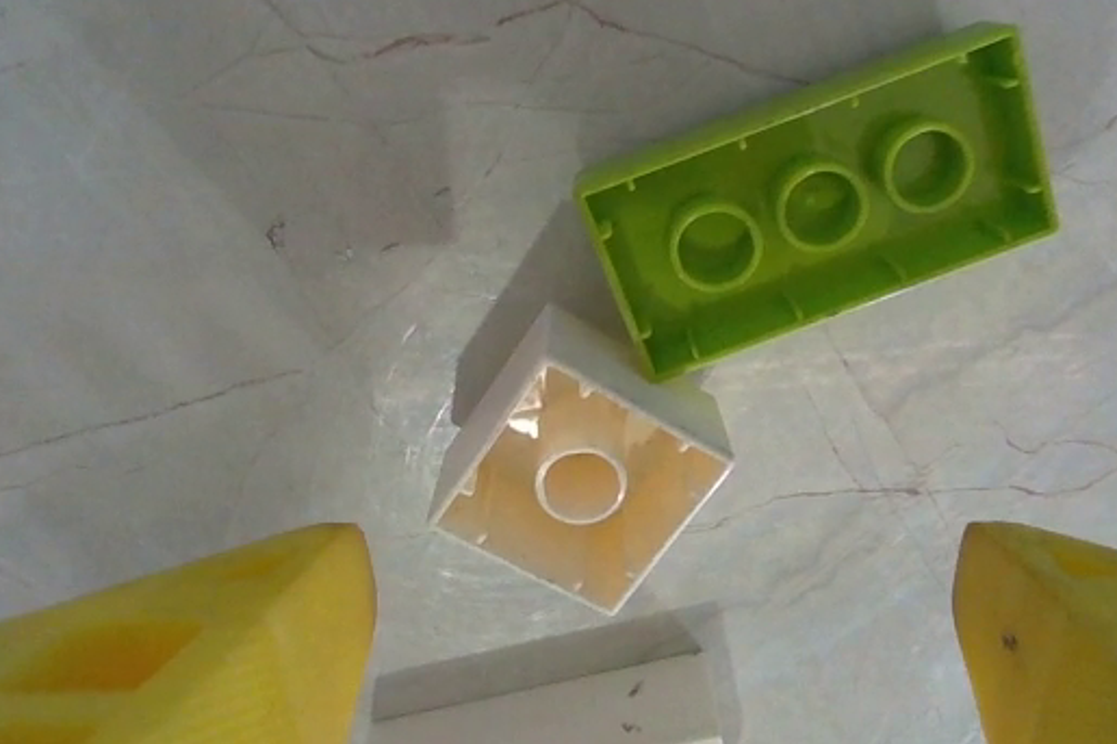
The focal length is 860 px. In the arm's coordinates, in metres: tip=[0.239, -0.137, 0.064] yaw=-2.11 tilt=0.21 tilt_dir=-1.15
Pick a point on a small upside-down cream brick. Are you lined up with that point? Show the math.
Small upside-down cream brick: pixel (584, 484)
Where the gripper would land: (637, 446)
Offset right in the picture ≈ -0.007 m
Offset up in the picture ≈ -0.006 m
Picture right, in the arm's axes = (cos(yaw), sin(yaw)) = (cos(-2.11), sin(-2.11)) = (-0.513, -0.858)
Picture up, in the arm's axes = (-sin(yaw), cos(yaw)) = (0.858, -0.513)
Move = offset right * picture right + offset up * picture up = -0.007 * (-0.513, -0.858) + (-0.006) * (0.858, -0.513) = (-0.002, 0.009) m
New position = tip + move = (0.239, -0.137) + (-0.002, 0.009) = (0.237, -0.128) m
Length of the move = sqrt((-0.002)^2 + 0.009^2) = 0.009 m
Lined up (within 0.02 m)? 0.009 < 0.02, so yes
